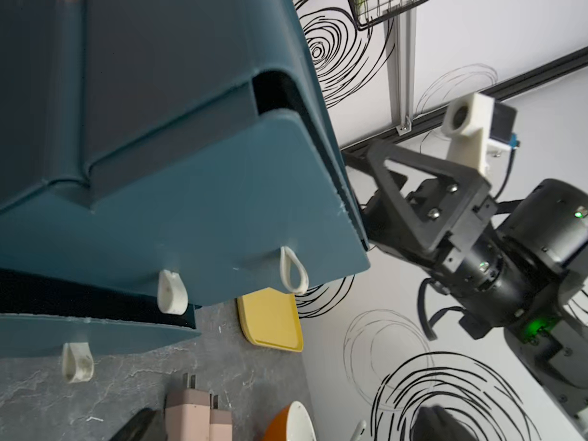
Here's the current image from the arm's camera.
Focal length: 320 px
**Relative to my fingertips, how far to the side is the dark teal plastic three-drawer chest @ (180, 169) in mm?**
33 mm to the left.

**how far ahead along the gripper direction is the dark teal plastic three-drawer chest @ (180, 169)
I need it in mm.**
34 mm.

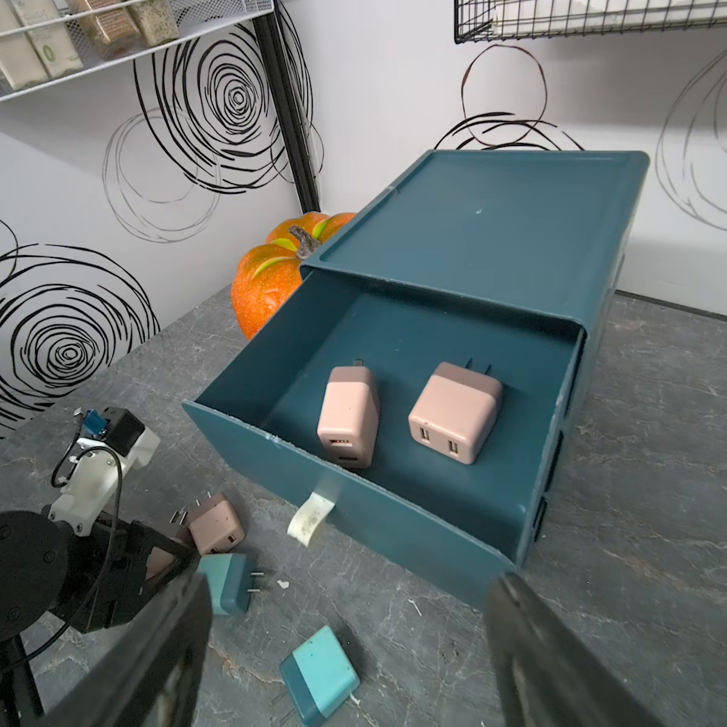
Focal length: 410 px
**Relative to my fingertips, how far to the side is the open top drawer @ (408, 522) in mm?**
24 mm to the right.

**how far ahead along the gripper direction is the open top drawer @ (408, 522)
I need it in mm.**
60 mm.

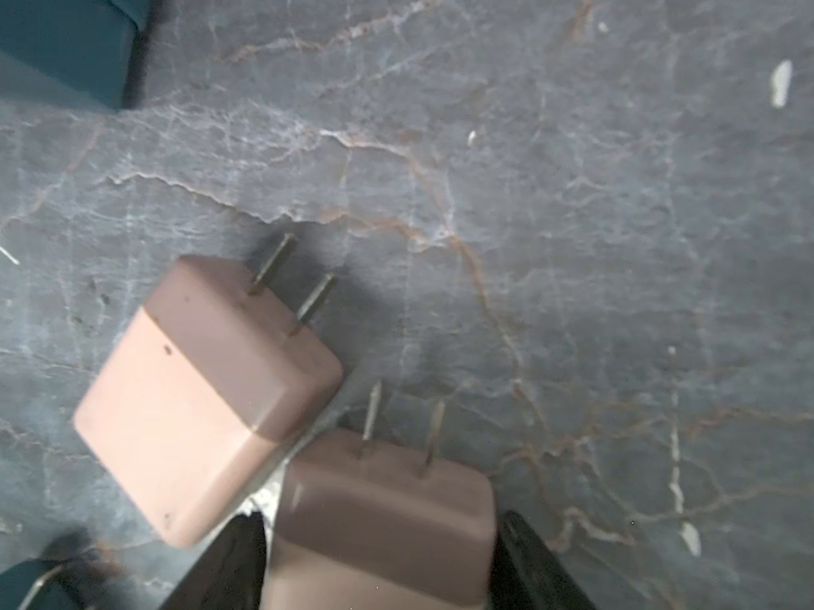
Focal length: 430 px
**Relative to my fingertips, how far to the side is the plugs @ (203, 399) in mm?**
35 mm to the left.

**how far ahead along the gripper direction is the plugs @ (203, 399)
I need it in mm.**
6 mm.

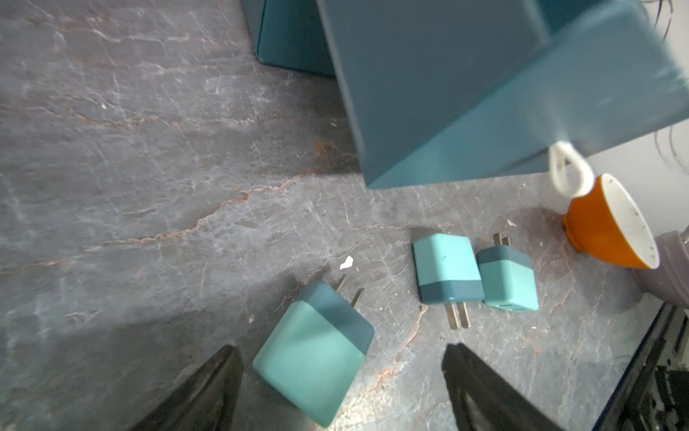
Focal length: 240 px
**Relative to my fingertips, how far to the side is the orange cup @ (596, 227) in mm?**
307 mm to the right.

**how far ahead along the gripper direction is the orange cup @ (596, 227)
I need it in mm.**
192 mm.

